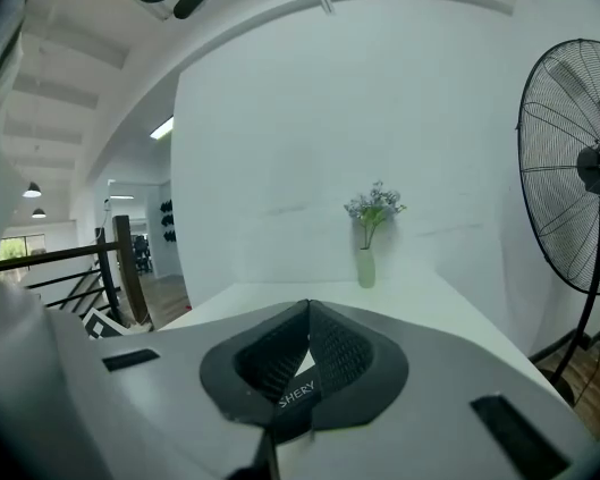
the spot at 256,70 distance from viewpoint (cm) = 56
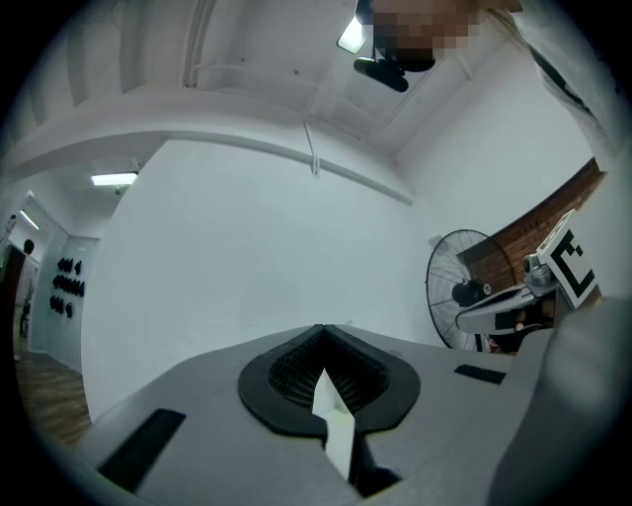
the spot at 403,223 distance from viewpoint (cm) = 123
